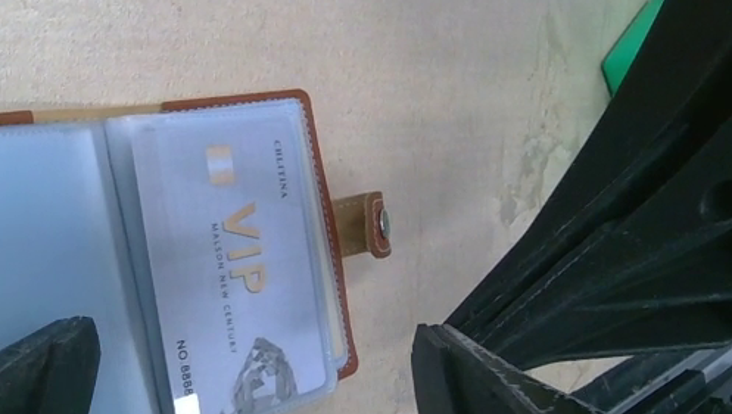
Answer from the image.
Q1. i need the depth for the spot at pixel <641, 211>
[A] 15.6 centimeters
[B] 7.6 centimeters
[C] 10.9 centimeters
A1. A

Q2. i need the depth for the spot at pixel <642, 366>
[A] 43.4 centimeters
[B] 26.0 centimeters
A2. A

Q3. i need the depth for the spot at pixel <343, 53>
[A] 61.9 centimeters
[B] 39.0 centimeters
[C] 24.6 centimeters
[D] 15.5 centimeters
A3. C

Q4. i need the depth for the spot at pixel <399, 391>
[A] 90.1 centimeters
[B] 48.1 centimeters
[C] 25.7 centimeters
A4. C

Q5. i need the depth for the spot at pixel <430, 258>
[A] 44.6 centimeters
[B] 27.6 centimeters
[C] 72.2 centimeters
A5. B

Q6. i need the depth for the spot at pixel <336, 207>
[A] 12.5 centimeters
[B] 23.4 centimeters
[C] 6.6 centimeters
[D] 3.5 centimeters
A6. B

